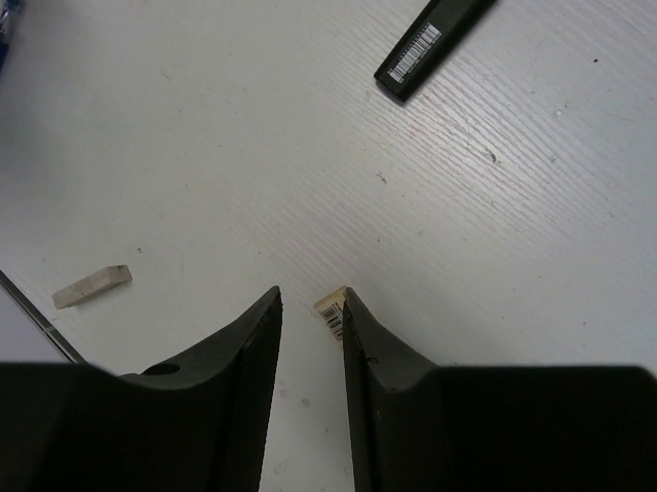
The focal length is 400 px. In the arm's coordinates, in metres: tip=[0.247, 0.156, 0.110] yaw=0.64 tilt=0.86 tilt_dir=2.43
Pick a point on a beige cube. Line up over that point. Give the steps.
Beige cube: at (331, 305)
Going straight down, the gripper lands at: (360, 270)
Error right in the image ≈ -0.015 m
Error up in the image ≈ -0.020 m
Image right, in the arm's axes = (cos(yaw), sin(yaw)) = (cos(0.64), sin(0.64)) = (0.802, 0.597)
Image up, in the arm's axes = (-sin(yaw), cos(yaw)) = (-0.597, 0.802)
Move = error right × image right + error up × image up = -0.015 × (0.802, 0.597) + (-0.020) × (-0.597, 0.802) = (0.000, -0.025) m
Target = tip + move = (0.247, 0.156) + (0.000, -0.025) = (0.247, 0.131) m
Distance to move = √(0.000² + (-0.025)²) = 0.025 m
Lined up already (within 0.02 m)? 0.025 ≥ 0.02, so no
